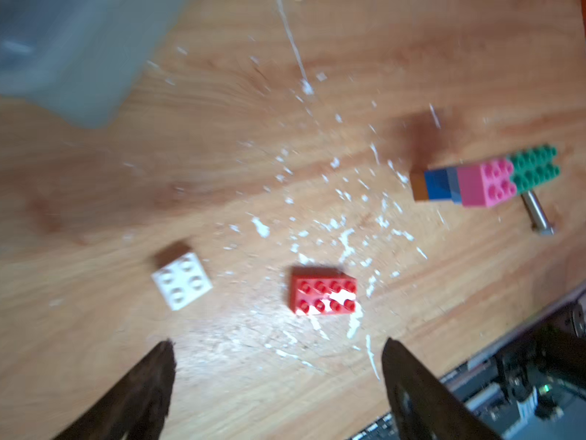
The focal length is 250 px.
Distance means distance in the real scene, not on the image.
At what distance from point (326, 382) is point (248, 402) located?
0.269 feet

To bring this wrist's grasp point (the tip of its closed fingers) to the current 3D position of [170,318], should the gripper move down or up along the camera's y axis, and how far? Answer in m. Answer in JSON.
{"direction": "down", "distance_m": 0.030}

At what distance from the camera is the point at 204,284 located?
194 millimetres

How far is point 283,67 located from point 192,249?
18.5cm

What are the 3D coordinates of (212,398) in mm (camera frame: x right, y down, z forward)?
(-72, 147, 217)

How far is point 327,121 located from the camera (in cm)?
26.0

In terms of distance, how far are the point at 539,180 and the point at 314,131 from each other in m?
0.199

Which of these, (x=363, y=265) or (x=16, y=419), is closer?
(x=16, y=419)

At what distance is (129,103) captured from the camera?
0.189m

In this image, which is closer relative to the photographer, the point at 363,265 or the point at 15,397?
the point at 15,397

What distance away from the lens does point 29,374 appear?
0.548 ft

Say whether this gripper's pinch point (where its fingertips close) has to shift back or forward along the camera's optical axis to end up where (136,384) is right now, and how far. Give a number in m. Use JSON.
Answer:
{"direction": "back", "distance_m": 0.027}

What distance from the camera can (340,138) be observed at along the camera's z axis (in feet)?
0.875

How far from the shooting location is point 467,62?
342 millimetres

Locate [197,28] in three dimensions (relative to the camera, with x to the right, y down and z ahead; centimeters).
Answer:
(-8.6, -15.9, 20.8)

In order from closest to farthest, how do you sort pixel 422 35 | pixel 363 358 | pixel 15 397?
pixel 15 397, pixel 363 358, pixel 422 35

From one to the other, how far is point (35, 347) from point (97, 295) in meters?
0.049

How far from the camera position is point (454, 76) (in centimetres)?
33.3

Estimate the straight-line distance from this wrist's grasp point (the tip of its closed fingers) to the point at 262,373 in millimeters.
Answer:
166

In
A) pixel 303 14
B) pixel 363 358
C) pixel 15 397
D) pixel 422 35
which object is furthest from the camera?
pixel 422 35

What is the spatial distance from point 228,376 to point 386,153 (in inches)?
10.69

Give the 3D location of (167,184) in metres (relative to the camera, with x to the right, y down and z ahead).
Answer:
(-0.107, -0.029, 0.201)

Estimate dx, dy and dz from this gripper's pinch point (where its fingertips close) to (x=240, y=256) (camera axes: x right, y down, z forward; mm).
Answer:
(-43, -16, 129)

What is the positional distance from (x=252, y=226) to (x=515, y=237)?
1.280 feet

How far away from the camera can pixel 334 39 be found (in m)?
0.263

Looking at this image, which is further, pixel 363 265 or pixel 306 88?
pixel 363 265

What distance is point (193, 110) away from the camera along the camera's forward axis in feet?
0.683
